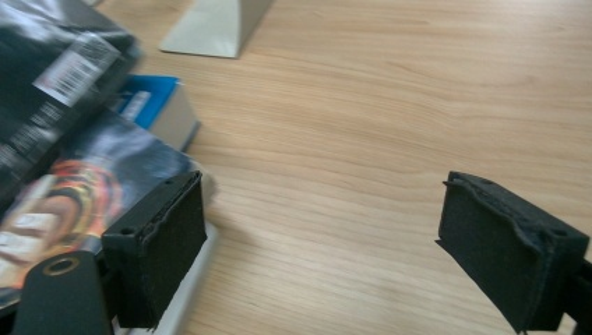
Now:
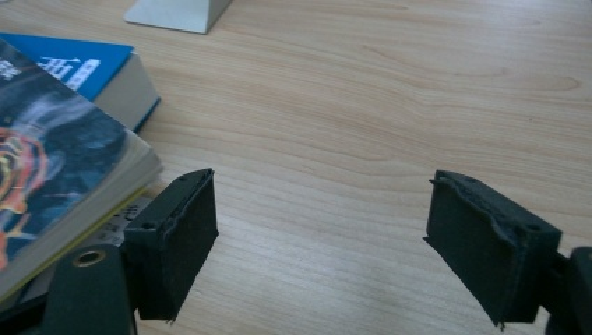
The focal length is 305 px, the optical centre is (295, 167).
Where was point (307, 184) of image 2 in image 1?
[347, 199]
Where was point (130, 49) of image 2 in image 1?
[174, 80]
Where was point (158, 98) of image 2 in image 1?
[197, 122]
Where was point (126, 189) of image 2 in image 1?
hidden
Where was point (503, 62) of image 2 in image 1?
[528, 70]
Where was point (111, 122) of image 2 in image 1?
[172, 152]
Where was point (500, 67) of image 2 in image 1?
[526, 76]
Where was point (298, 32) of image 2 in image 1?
[324, 52]
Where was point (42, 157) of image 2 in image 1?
[115, 186]
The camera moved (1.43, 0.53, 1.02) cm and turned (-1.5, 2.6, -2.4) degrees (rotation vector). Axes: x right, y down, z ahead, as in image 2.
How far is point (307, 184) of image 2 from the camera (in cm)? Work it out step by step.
Same point in image 1: (347, 199)
Lens distortion: small
With the camera's turn undone = (347, 199) rotated by (1.5, -2.6, 2.4) degrees = (332, 193)
Disparity in x = 332 - 307 = 25 px
Pixels from centre = 332 - 295 = 37 px
Depth = (focal length * move right - pixels from centre * move ahead) / disparity = (305 * 1.43 - 37 * 1.02) / 25 = (436.15 - 37.74) / 25 = 398.41 / 25 = 15.9 cm
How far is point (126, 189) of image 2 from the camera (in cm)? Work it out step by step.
Same point in image 1: hidden, so can't triangulate
Depth ~ 12.1 cm
